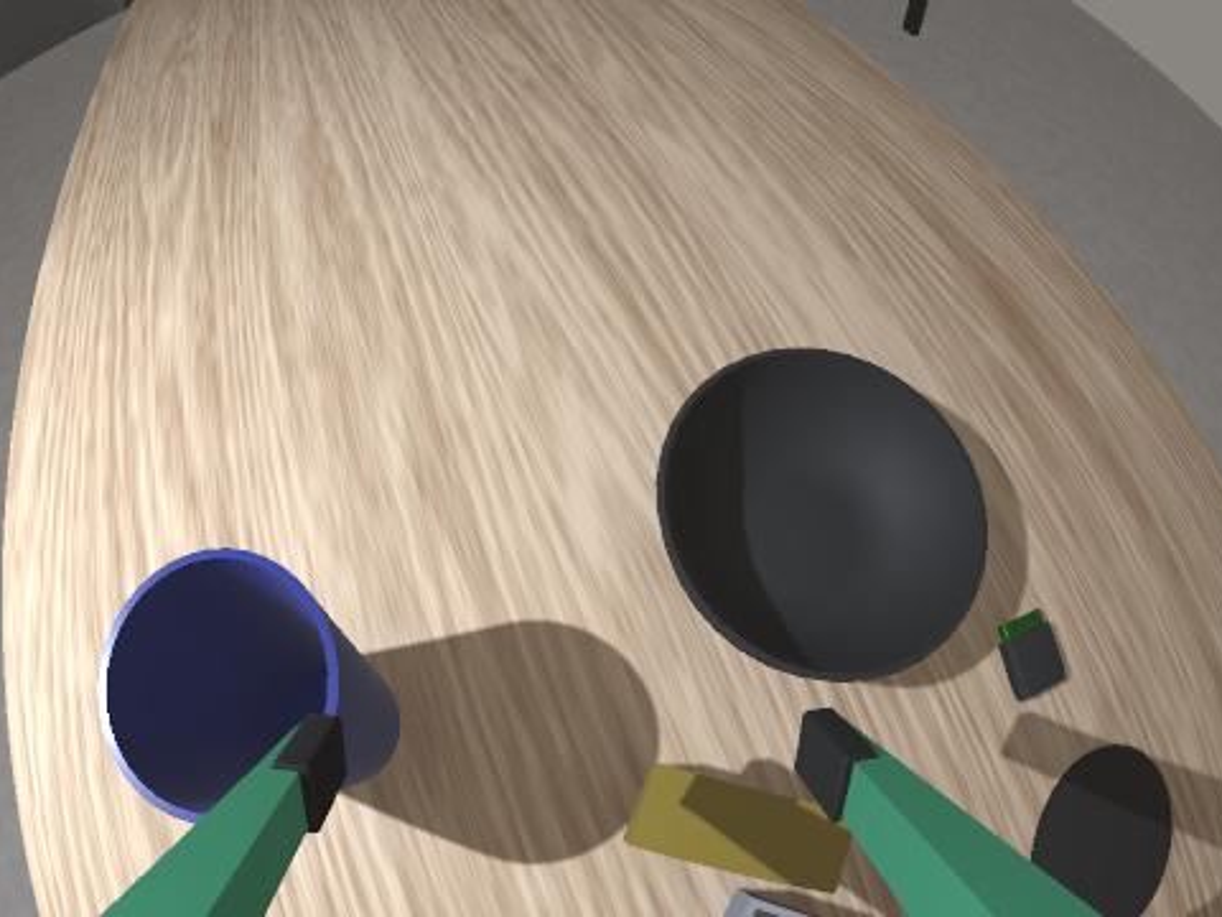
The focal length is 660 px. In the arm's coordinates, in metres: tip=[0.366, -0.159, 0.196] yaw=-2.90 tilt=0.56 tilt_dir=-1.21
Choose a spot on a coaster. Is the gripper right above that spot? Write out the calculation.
Coaster: at (1108, 831)
Going straight down, the gripper lands at: (576, 764)
Error right in the picture: about 0.253 m
Error up in the picture: about -0.069 m
Picture right, in the arm's axes = (cos(yaw), sin(yaw)) = (cos(-2.90), sin(-2.90)) = (-0.971, -0.239)
Picture up, in the arm's axes = (-sin(yaw), cos(yaw)) = (0.239, -0.971)
Move = error right * picture right + error up * picture up = 0.253 * (-0.971, -0.239) + (-0.069) * (0.239, -0.971) = (-0.262, 0.007) m
Target = tip + move = (0.366, -0.159) + (-0.262, 0.007) = (0.104, -0.152) m
Distance to move = sqrt((-0.262)^2 + 0.007^2) = 0.262 m
Lined up (within 0.02 m)? 0.262 >= 0.02, so no
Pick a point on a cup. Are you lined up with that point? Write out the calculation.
Cup: at (230, 681)
Going straight down, the gripper lands at: (576, 764)
Error right in the picture: about -0.126 m
Error up in the picture: about 0.022 m
Picture right, in the arm's axes = (cos(yaw), sin(yaw)) = (cos(-2.90), sin(-2.90)) = (-0.971, -0.239)
Picture up, in the arm's axes = (-sin(yaw), cos(yaw)) = (0.239, -0.971)
Move = error right * picture right + error up * picture up = -0.126 * (-0.971, -0.239) + 0.022 * (0.239, -0.971) = (0.128, 0.009) m
Target = tip + move = (0.366, -0.159) + (0.128, 0.009) = (0.494, -0.150) m
Distance to move = sqrt(0.128^2 + 0.009^2) = 0.128 m
Lined up (within 0.02 m)? 0.128 >= 0.02, so no
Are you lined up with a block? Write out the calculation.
Block: at (737, 829)
Going straight down, the gripper lands at: (576, 764)
Error right in the picture: about 0.057 m
Error up in the picture: about -0.027 m
Picture right, in the arm's axes = (cos(yaw), sin(yaw)) = (cos(-2.90), sin(-2.90)) = (-0.971, -0.239)
Picture up, in the arm's axes = (-sin(yaw), cos(yaw)) = (0.239, -0.971)
Move = error right * picture right + error up * picture up = 0.057 * (-0.971, -0.239) + (-0.027) * (0.239, -0.971) = (-0.062, 0.013) m
Target = tip + move = (0.366, -0.159) + (-0.062, 0.013) = (0.304, -0.146) m
Distance to move = sqrt((-0.062)^2 + 0.013^2) = 0.063 m
Lined up (within 0.02 m)? 0.063 >= 0.02, so no
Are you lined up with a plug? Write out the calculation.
Plug: at (1029, 655)
Going straight down, the gripper lands at: (576, 764)
Error right in the picture: about 0.206 m
Error up in the picture: about 0.023 m
Picture right, in the arm's axes = (cos(yaw), sin(yaw)) = (cos(-2.90), sin(-2.90)) = (-0.971, -0.239)
Picture up, in the arm's axes = (-sin(yaw), cos(yaw)) = (0.239, -0.971)
Move = error right * picture right + error up * picture up = 0.206 * (-0.971, -0.239) + 0.023 * (0.239, -0.971) = (-0.195, -0.072) m
Target = tip + move = (0.366, -0.159) + (-0.195, -0.072) = (0.171, -0.231) m
Distance to move = sqrt((-0.195)^2 + (-0.072)^2) = 0.208 m
Lined up (within 0.02 m)? 0.208 >= 0.02, so no
